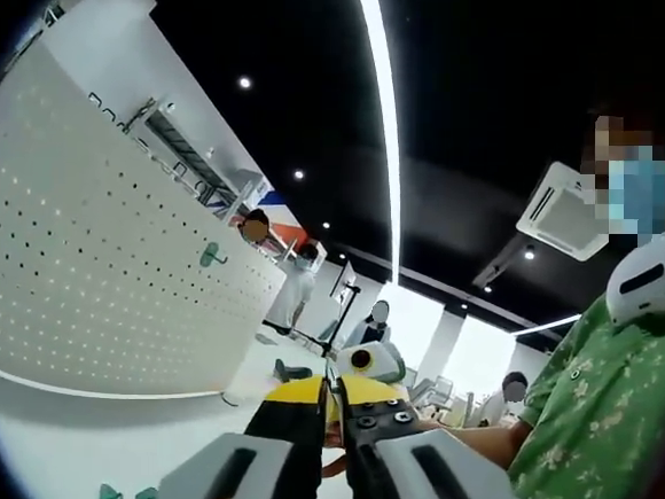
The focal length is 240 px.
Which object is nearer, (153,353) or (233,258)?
(153,353)

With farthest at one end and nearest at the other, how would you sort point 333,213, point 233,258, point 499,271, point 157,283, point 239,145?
point 333,213 → point 499,271 → point 239,145 → point 233,258 → point 157,283

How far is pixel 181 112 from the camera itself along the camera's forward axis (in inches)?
79.78

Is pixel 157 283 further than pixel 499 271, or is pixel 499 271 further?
pixel 499 271

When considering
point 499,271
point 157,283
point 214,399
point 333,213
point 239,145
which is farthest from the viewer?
point 333,213

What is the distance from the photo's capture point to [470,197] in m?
2.491

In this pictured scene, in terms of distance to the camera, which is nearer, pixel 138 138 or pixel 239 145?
pixel 138 138

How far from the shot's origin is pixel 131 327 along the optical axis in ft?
0.835

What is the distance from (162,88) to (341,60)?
1.857 metres

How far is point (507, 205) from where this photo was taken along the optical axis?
7.281 feet

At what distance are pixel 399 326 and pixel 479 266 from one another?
2.500 metres

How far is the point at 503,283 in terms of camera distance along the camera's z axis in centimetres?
360.5

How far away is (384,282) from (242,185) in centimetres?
422.7

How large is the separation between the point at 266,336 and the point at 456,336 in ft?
16.410

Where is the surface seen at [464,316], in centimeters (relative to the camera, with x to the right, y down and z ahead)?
(324.7, 158.0, 514.1)

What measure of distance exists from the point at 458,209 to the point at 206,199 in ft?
10.610

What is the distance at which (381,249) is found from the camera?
5093 mm

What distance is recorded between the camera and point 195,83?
198.7 centimetres

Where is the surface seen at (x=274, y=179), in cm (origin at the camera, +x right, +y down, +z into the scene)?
(-98.1, -120.1, 395.0)

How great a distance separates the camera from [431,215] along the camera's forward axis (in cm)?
317.5

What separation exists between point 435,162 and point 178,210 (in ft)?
8.504

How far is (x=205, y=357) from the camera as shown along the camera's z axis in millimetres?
426

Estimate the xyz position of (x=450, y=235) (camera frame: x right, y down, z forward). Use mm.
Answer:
(1785, -226, 3388)
